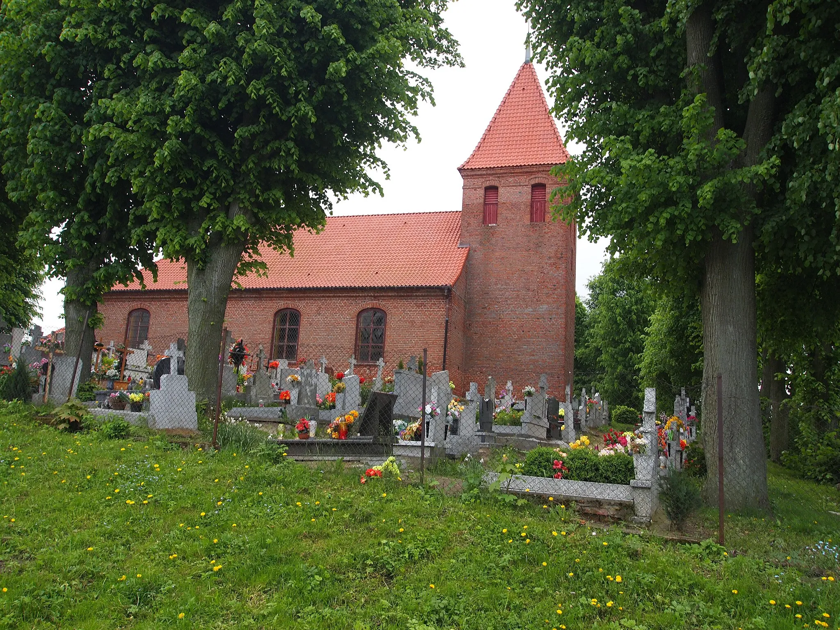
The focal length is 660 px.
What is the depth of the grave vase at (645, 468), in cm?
732.4
